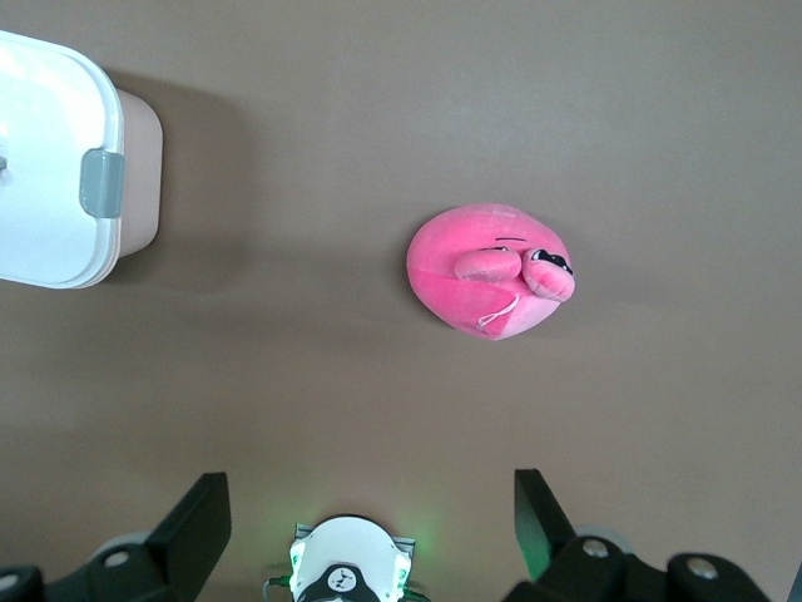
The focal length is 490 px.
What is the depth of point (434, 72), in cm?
57.8
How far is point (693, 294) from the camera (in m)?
0.629
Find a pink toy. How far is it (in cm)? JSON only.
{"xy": [489, 269], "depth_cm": 44.3}
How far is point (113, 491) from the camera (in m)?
0.748
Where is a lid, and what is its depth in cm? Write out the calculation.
Pixel: (63, 163)
Edges: (62, 47), (62, 287)
Span in pixels = 287 - 47 = 240 px
Real span ≈ 23.5 cm
Distance = focal length * real span / span in pixels = 490 * 23.5 / 240 = 48.0 cm
